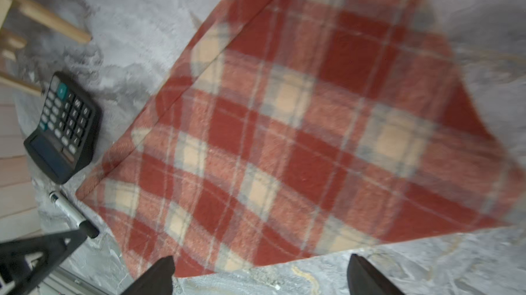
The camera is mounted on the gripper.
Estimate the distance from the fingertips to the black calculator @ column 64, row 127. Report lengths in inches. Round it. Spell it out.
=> fifteen inches
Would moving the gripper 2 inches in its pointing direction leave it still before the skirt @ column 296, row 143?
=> yes
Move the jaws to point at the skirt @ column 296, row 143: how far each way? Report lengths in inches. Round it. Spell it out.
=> right by one inch, up by one inch
